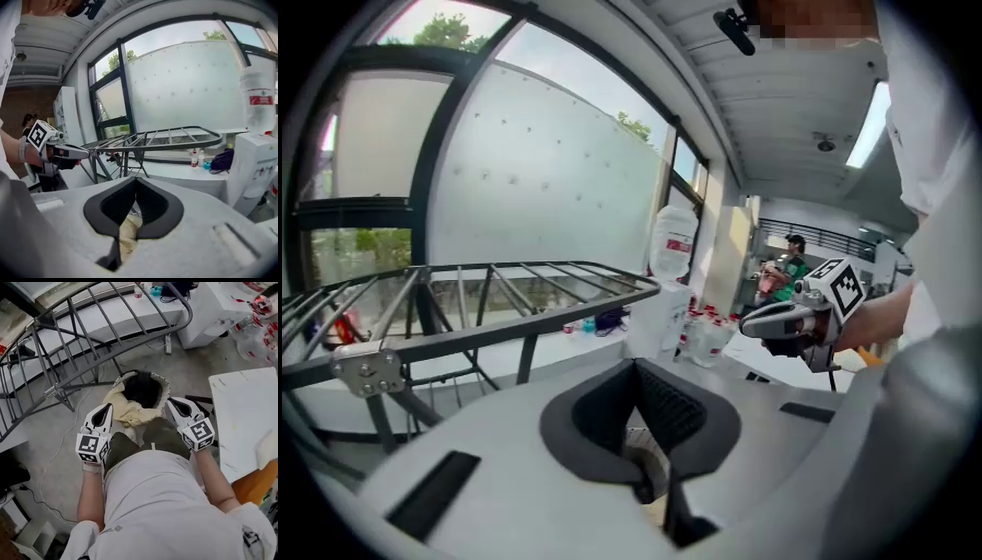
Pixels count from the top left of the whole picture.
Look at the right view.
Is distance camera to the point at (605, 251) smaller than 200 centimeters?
Yes.

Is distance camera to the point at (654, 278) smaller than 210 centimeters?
Yes.

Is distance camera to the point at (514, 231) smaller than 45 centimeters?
No.

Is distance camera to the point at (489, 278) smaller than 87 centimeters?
Yes.

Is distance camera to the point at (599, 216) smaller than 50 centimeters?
No.

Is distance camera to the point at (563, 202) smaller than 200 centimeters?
Yes.

